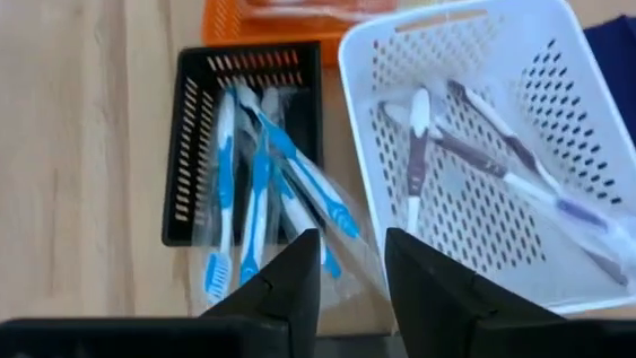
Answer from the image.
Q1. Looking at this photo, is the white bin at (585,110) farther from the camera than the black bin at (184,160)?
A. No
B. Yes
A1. A

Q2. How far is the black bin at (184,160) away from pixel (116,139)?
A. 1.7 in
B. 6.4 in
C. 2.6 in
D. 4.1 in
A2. D

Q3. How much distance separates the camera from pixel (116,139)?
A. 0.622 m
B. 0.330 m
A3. B

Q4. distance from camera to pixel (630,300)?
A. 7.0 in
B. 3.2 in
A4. A

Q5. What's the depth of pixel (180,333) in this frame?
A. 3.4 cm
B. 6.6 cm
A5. A

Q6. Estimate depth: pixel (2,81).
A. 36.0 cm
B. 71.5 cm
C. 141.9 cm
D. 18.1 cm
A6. A

